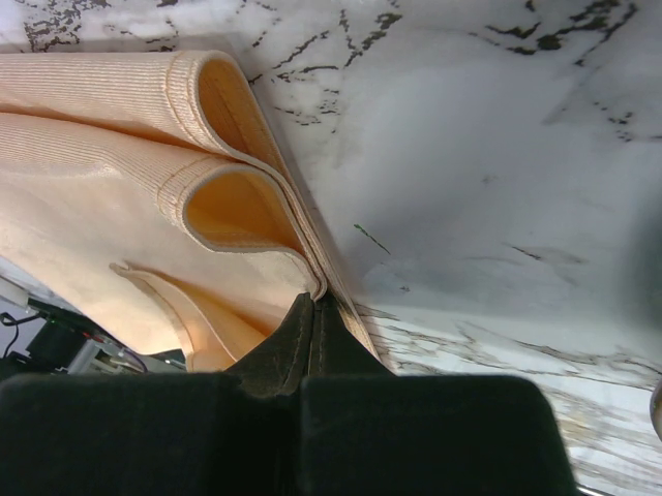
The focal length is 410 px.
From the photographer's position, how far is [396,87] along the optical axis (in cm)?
6.5

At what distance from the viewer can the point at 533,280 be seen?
0.095 m

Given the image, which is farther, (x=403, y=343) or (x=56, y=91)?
(x=403, y=343)

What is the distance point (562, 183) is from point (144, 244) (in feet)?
0.531

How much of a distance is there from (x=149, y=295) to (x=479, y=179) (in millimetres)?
213

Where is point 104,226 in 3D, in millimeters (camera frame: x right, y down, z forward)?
(-101, -10, 177)

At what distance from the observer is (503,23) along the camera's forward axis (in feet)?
0.169

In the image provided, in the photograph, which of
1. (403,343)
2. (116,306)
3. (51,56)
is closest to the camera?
(51,56)

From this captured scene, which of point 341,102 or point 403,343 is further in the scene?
point 403,343

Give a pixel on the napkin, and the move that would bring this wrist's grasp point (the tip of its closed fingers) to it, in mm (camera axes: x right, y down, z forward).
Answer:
(102, 186), offset (-72, -41, -12)

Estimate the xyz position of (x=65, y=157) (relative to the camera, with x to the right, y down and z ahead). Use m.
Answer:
(-0.066, -0.023, 0.098)

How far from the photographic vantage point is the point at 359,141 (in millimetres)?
78

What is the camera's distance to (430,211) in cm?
8.8

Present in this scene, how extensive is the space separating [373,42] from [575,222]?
0.049 metres

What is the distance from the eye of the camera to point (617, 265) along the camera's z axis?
0.263 ft

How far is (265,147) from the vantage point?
0.088m

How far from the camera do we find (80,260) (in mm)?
248

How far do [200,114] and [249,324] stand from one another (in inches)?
5.92
